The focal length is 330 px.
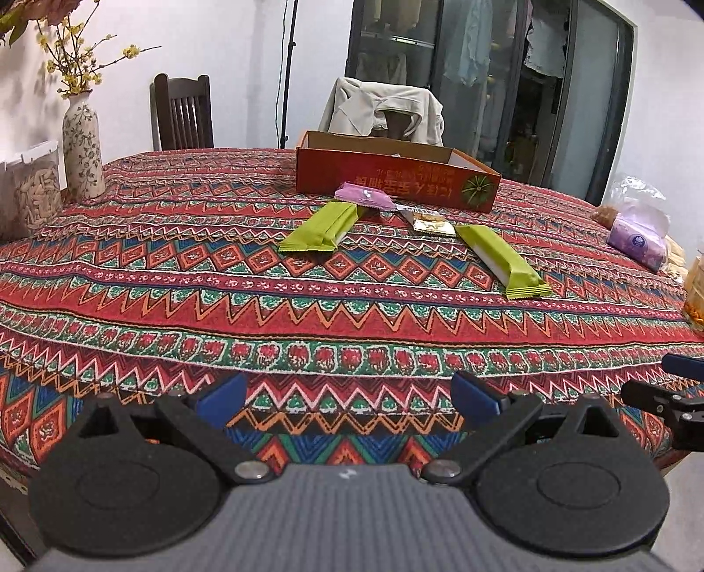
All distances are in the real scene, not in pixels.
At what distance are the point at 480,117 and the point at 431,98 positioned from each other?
120.8cm

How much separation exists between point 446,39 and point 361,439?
91.03 inches

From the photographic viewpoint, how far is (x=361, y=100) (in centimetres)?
120.1

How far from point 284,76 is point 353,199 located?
161.3 cm

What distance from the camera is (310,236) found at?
306 millimetres

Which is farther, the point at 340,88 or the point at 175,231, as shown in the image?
the point at 340,88

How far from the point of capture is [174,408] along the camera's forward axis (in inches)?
3.17

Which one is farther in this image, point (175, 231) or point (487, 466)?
point (175, 231)

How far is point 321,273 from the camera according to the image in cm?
28.3

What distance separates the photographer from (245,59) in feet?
4.702

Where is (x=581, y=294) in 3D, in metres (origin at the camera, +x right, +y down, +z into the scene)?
(0.270, 0.001, 0.313)

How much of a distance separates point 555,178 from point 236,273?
2.681 metres

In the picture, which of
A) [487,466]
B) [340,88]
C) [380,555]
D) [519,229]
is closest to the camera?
[380,555]

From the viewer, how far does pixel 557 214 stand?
1.926 ft

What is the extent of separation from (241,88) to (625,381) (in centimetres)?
198.0

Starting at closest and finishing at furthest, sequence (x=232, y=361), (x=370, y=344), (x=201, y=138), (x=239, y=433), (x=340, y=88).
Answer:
(x=239, y=433)
(x=232, y=361)
(x=370, y=344)
(x=201, y=138)
(x=340, y=88)

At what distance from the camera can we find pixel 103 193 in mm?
418

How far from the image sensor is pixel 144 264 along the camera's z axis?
264 mm

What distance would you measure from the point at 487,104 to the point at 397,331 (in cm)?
253.1

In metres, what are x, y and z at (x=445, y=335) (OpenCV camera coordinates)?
(0.070, 0.031, 0.233)

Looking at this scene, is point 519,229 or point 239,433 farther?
point 519,229

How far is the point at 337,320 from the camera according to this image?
23.4 centimetres

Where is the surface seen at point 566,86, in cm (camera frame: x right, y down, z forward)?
(159.2, -152.9, 165.5)
